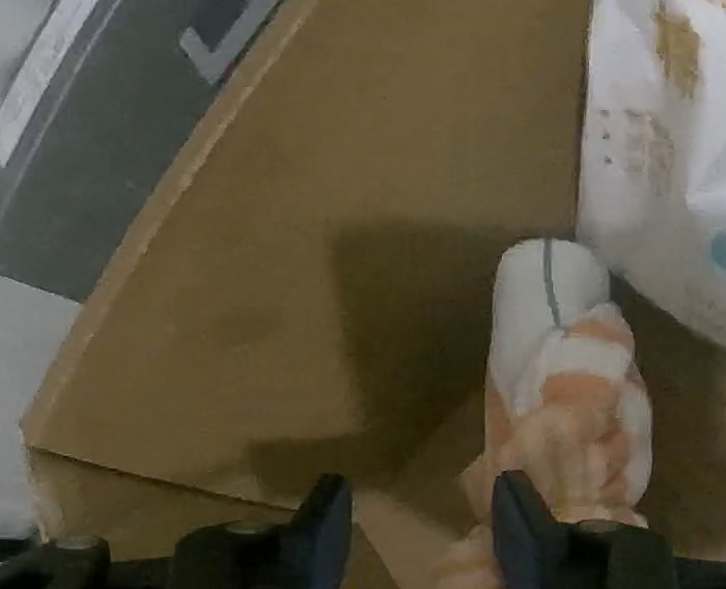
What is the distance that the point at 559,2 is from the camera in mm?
196

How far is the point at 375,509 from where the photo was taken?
0.27m

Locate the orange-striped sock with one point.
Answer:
[563,385]

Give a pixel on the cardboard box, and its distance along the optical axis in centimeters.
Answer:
[241, 258], 20.0 centimeters

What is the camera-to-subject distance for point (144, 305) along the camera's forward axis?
194 mm

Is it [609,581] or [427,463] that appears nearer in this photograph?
[609,581]

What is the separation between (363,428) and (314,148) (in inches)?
3.97

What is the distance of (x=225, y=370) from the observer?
216mm

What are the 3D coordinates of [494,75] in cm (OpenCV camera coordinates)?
(3.5, -5.9, 20.2)

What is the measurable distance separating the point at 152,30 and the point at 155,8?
0.03 meters

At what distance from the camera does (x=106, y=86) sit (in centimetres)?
93.0

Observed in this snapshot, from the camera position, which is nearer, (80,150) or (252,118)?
(252,118)

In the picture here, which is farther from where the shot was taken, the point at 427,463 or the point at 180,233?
the point at 427,463

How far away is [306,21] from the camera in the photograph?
0.17 m

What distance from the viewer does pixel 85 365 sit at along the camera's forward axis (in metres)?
0.20

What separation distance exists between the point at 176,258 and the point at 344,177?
0.05 m

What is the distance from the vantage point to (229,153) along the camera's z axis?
0.18 metres

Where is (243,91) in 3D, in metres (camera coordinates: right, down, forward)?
(-0.029, -0.048, 0.179)

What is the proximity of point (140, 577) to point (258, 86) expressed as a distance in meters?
0.12
